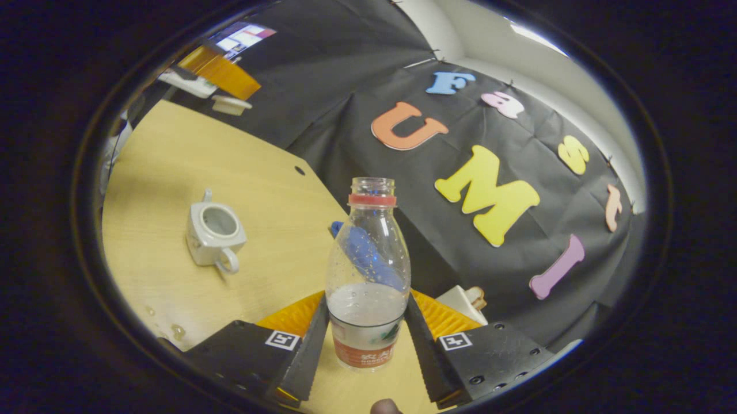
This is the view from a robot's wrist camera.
The distance between the lens and the surface at (x=505, y=262) is 20.7in.
As for the surface at (x=420, y=327) and the surface at (x=449, y=265), the farther away is the surface at (x=449, y=265).
The surface at (x=387, y=123) has a depth from the camera of 27.6in.
Between the surface at (x=464, y=203) and the surface at (x=338, y=307), the object deeper in the scene is the surface at (x=464, y=203).
